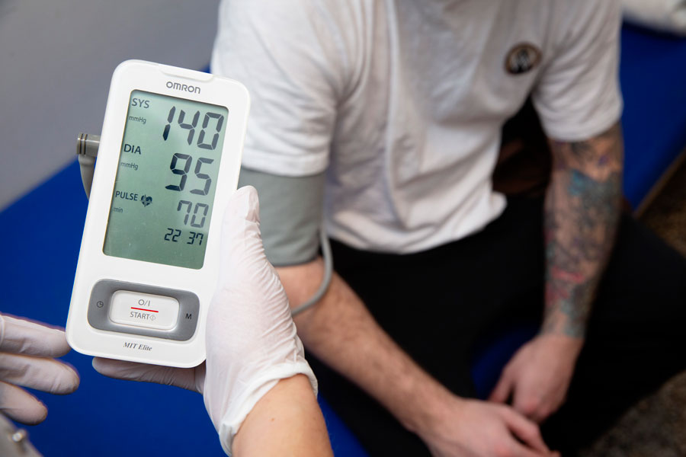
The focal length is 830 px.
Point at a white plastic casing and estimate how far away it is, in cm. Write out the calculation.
Location: (153, 270)
Edge pixels: (126, 359), (181, 69)
Size in the image = √((181 − 126)² + (359 − 69)²) = 295 px
Actual size ≈ 16.2 cm
Distance from the camera = focal length × actual size ÷ size in the image = 830 × 16.2 ÷ 295 = 45.6 cm
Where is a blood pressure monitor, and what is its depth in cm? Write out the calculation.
Location: (158, 213)
Edge pixels: (128, 359), (185, 69)
Size in the image = √((185 − 128)² + (359 − 69)²) = 296 px
Actual size ≈ 16.3 cm
Distance from the camera = focal length × actual size ÷ size in the image = 830 × 16.3 ÷ 296 = 45.7 cm
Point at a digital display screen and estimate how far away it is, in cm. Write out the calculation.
Location: (165, 180)
Edge pixels: (152, 261), (181, 98)
Size in the image = √((181 − 152)² + (261 − 98)²) = 166 px
Actual size ≈ 9.2 cm
Distance from the camera = focal length × actual size ÷ size in the image = 830 × 9.2 ÷ 166 = 46.0 cm
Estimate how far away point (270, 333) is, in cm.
46.4
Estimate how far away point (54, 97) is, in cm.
50.1
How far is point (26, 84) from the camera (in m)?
0.497
